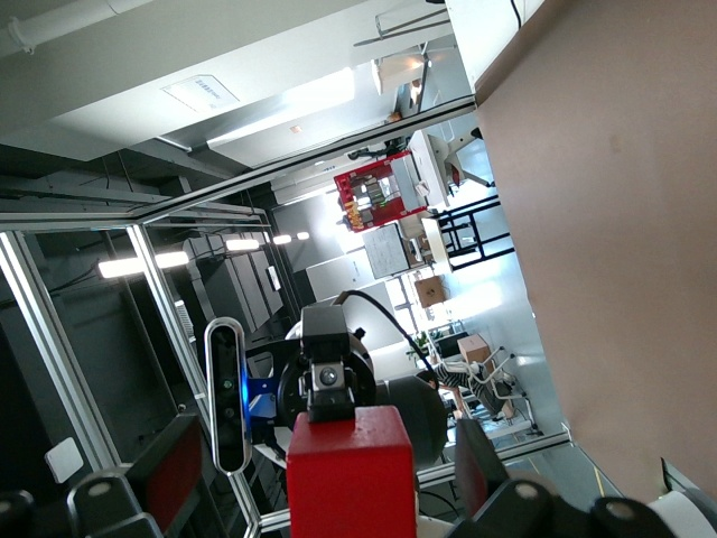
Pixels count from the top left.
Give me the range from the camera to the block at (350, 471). 15.5 centimetres
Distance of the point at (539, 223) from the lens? 116.3 centimetres
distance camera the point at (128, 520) 9.4 centimetres
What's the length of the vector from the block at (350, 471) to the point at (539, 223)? 113.5 centimetres
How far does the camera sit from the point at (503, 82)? 110.7 centimetres
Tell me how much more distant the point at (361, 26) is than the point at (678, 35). 205.1 centimetres
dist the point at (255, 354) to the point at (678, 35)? 61.5 centimetres
